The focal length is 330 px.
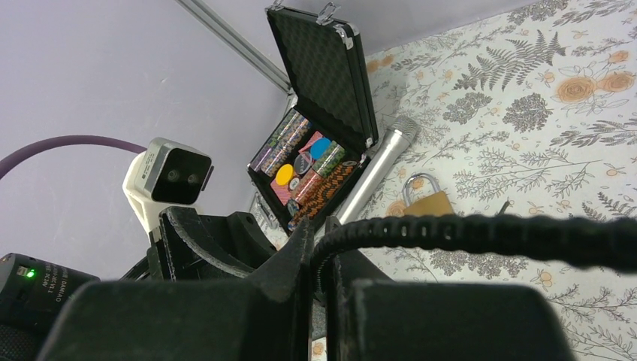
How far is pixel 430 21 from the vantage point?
0.617 meters

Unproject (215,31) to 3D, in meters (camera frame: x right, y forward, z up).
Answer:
(-0.258, 0.782, 0.368)

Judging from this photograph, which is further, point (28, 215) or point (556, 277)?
point (28, 215)

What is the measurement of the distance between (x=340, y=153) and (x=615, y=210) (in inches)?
15.43

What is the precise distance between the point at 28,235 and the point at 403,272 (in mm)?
620

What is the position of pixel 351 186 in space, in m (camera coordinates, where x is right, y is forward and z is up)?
(0.054, 0.578, -0.005)

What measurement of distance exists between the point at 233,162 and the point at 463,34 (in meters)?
0.584

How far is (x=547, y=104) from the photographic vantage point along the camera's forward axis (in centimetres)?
44.0

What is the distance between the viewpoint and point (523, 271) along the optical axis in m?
0.378

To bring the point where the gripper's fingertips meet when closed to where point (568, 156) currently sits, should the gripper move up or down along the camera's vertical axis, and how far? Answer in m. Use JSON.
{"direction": "up", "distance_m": 0.052}

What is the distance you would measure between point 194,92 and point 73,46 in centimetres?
23.2

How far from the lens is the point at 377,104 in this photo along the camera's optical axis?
0.650m

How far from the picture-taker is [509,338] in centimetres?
3.0

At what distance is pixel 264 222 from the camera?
0.721 m

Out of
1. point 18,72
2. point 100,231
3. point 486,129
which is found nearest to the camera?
point 486,129

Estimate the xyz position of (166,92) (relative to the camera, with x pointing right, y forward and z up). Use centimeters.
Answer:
(-34.0, 70.9, 20.2)

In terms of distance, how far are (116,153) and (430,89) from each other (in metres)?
0.616

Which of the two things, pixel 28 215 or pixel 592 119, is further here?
pixel 28 215

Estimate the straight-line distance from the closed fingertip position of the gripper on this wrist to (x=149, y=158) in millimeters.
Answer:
141

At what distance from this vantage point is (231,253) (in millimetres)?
231

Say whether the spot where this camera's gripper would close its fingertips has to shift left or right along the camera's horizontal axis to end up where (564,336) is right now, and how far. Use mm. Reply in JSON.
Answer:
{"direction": "right", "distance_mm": 25}

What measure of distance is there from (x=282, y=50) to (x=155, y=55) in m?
0.274

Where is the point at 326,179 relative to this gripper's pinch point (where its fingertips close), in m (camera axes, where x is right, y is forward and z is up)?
(0.010, 0.450, 0.027)

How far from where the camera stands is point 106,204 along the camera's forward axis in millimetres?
627

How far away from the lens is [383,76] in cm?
67.5

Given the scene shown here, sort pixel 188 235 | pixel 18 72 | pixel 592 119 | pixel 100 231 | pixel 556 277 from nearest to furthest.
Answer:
pixel 188 235 → pixel 556 277 → pixel 592 119 → pixel 18 72 → pixel 100 231

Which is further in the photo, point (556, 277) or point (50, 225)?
point (50, 225)
